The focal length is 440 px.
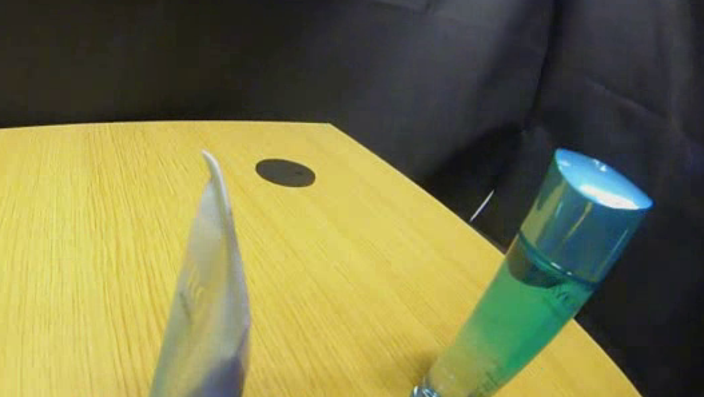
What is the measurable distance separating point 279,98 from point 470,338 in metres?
0.399

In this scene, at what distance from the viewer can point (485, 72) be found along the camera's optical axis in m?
0.567

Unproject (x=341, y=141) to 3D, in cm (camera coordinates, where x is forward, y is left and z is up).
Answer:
(49.6, 1.0, 7.6)

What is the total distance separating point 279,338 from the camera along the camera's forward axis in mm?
203

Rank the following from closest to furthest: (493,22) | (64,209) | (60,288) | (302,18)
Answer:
(60,288) → (64,209) → (302,18) → (493,22)

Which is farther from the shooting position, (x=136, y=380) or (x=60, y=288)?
(x=60, y=288)

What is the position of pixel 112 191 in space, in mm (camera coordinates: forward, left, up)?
(274, 173, 8)

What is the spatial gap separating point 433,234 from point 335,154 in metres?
0.153

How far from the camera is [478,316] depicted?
15.7cm

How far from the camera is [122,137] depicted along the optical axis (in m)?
0.357

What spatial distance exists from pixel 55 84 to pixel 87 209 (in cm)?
19.4

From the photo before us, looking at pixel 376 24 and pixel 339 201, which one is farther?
pixel 376 24

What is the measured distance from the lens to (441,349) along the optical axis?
0.770ft

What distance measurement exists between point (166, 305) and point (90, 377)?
6.3 centimetres

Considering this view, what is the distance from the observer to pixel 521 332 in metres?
0.137

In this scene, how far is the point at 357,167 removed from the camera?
17.20 inches

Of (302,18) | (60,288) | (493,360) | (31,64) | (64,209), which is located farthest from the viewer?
(302,18)

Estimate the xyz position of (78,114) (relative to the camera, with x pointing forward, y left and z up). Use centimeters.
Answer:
(36.0, 27.1, 10.7)

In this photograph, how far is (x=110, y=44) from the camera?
34.0 cm

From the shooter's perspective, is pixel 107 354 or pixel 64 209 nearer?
pixel 107 354

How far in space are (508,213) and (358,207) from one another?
39.2 cm

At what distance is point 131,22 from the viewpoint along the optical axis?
1.112 ft

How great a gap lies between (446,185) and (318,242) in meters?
0.423
